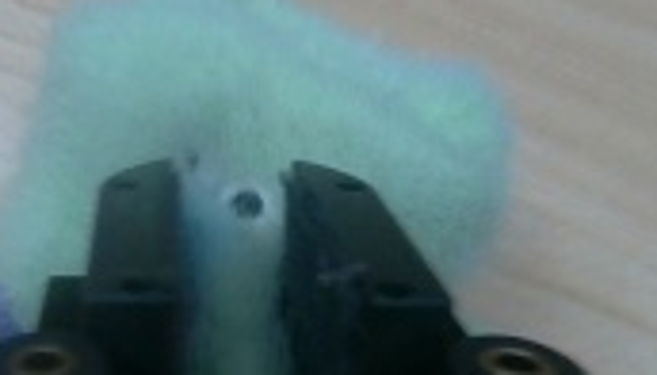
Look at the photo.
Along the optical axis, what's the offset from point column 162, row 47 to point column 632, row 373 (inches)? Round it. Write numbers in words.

Two inches.

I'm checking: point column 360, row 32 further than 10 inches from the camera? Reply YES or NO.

NO.

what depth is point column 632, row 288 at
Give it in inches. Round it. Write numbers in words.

Seven inches.

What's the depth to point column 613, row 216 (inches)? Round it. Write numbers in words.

Seven inches.

